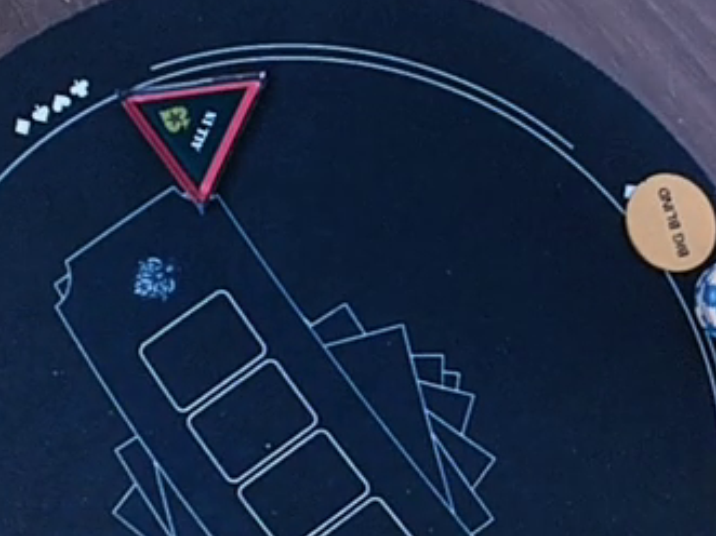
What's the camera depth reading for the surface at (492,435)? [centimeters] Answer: Its depth is about 30.3 cm.
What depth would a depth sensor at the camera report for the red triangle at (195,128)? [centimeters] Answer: Its depth is about 31.8 cm.
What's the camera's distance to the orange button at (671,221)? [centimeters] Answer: I'd estimate 32.6 cm.
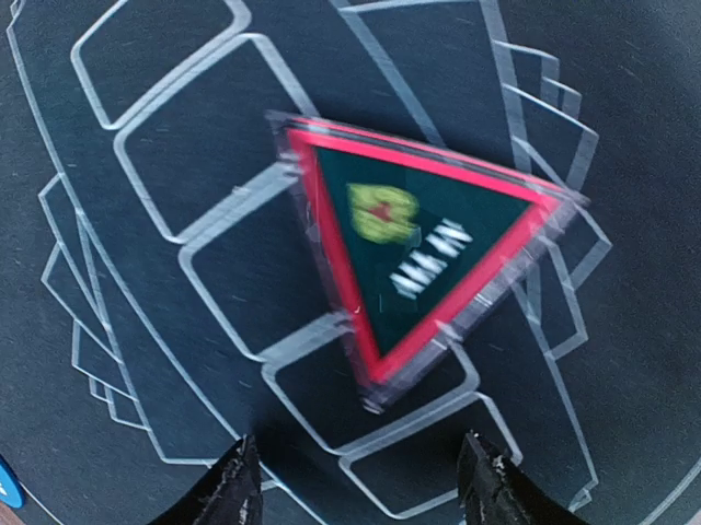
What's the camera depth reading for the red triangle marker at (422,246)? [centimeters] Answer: Its depth is about 8.1 cm.
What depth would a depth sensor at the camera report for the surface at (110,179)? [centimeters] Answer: Its depth is about 8.1 cm.
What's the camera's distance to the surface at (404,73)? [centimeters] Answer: I'd estimate 7.5 cm.
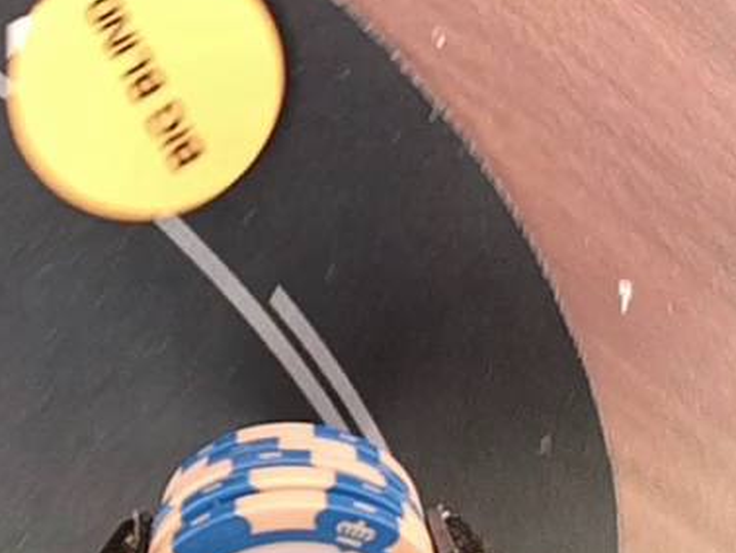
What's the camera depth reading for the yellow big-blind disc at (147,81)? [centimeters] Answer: Its depth is about 10.8 cm.
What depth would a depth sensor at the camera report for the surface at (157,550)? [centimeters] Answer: Its depth is about 7.7 cm.
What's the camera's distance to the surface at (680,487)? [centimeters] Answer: I'd estimate 15.6 cm.
